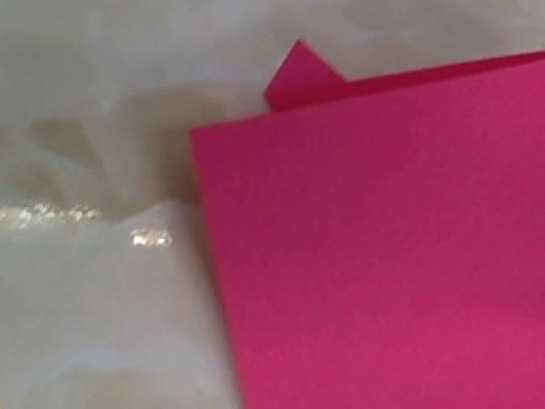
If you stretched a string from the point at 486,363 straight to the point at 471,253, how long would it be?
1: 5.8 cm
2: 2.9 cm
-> 2
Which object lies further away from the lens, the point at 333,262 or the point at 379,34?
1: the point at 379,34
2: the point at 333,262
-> 1
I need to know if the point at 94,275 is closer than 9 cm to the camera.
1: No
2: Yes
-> 1
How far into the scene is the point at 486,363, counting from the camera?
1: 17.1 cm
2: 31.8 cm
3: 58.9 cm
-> 1
